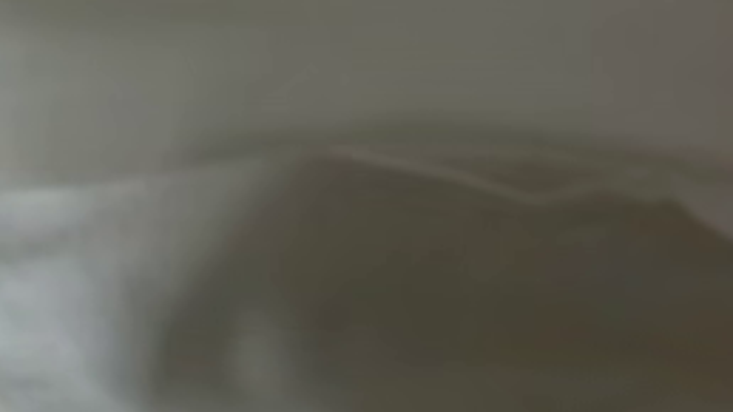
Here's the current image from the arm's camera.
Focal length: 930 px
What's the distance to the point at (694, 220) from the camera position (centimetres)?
11.5 cm
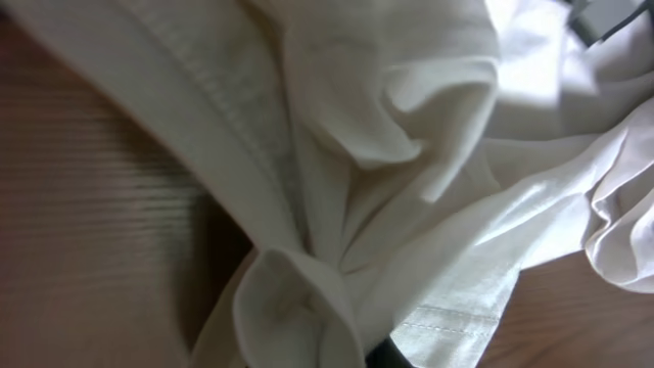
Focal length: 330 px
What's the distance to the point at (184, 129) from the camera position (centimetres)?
12.0 cm
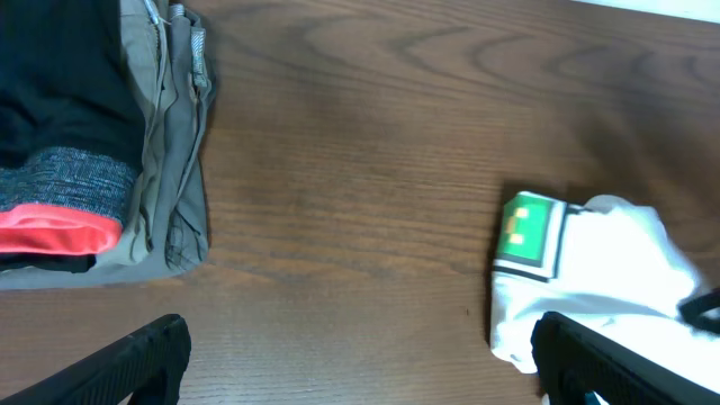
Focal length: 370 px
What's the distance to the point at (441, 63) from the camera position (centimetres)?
41.7 cm
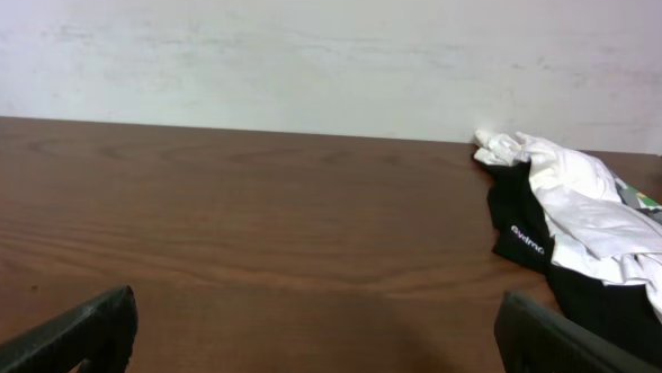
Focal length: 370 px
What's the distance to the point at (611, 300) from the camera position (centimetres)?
31.9 cm
